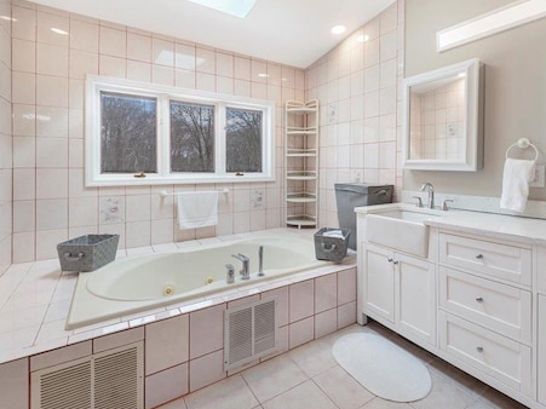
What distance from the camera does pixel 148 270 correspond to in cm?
247

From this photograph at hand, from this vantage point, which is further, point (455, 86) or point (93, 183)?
point (93, 183)

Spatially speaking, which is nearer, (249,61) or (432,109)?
(432,109)

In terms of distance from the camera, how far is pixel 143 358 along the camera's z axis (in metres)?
1.52

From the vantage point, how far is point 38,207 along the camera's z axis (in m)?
2.52

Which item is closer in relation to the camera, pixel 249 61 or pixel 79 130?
pixel 79 130

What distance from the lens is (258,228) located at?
3.40 metres

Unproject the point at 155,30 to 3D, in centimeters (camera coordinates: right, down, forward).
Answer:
(-98, -150, 270)

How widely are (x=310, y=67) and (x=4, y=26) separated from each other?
8.33ft

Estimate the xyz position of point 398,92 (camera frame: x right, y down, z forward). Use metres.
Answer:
(1.04, -0.92, 2.33)

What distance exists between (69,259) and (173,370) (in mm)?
1150

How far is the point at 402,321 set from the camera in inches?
71.2

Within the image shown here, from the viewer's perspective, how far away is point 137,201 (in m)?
2.83

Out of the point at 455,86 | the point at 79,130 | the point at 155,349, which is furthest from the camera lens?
the point at 79,130

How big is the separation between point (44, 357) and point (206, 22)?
2500 millimetres

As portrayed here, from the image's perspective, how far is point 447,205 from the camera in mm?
2004

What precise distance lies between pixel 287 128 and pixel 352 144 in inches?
33.8

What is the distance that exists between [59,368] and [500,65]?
8.91 feet

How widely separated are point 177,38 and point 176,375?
105 inches

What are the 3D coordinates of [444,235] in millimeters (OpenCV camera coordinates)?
(923, 163, 1527)

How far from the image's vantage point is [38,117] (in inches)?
96.4

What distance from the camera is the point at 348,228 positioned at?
2607mm

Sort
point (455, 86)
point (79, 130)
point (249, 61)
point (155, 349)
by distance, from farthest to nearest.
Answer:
1. point (249, 61)
2. point (79, 130)
3. point (455, 86)
4. point (155, 349)
